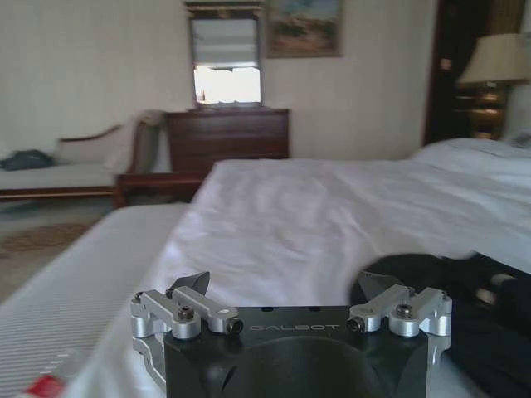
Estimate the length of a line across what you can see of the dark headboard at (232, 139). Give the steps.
Actual size ≈ 107.9 cm
Endpoints: (169, 142), (288, 137)
Size in pixels = sqrt((288 - 169)^2 + (142 - 137)^2) = 119 px
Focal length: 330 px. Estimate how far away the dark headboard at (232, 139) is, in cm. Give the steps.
Depth = focal length * actual size / size in pixels = 330 * 107.9 / 119 = 299.2 cm
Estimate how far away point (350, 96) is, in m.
3.414
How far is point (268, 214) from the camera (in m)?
0.833
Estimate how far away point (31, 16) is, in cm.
300.3
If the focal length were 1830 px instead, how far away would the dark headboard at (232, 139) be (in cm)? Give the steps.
Depth = focal length * actual size / size in pixels = 1830 * 107.9 / 119 = 1659.3 cm
